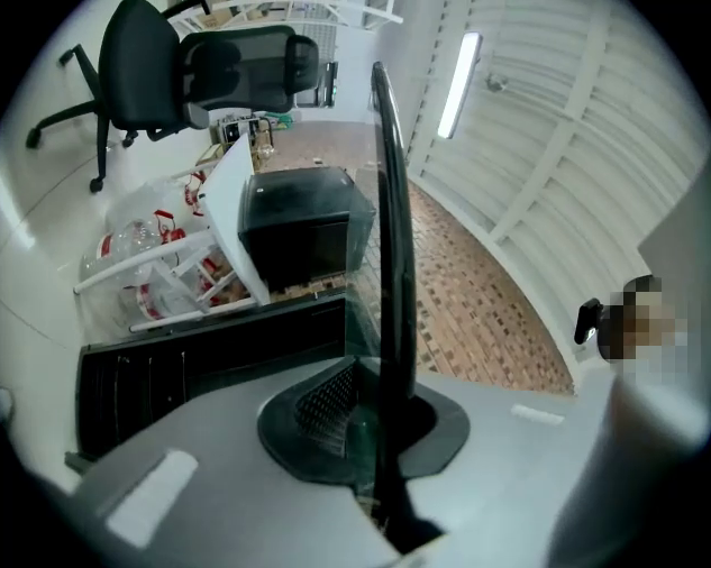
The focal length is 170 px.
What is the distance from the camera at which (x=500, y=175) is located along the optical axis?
3.921ft

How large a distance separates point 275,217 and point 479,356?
1078 mm

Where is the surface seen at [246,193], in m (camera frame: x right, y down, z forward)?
(-0.417, -0.343, 0.532)

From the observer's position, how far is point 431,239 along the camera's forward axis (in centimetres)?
118.3

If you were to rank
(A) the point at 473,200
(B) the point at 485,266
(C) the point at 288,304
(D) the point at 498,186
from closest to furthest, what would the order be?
(C) the point at 288,304 → (B) the point at 485,266 → (D) the point at 498,186 → (A) the point at 473,200

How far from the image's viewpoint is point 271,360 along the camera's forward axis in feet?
1.795

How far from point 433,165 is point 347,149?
136.3 cm

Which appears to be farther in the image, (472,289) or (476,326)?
(472,289)

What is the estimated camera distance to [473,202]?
159.6 cm

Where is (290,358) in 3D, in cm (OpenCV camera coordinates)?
(-23.6, 27.3, 56.6)

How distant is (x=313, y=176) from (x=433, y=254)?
0.879m

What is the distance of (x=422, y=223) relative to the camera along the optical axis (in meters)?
1.285

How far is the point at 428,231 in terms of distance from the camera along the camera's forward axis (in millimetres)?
1232

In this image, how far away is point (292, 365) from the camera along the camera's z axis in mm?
558

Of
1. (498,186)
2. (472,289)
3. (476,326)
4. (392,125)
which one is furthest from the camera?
(498,186)

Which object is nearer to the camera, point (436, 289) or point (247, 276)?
point (247, 276)

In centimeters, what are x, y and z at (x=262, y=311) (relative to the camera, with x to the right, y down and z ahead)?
(-21.6, 6.5, 36.1)

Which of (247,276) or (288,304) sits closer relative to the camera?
(288,304)

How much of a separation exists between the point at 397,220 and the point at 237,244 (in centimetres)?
53.5

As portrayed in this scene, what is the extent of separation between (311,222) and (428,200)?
1.539 meters

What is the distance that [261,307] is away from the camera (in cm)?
36.8

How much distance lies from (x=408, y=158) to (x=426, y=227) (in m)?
1.702

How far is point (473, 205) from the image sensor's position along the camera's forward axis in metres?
1.610
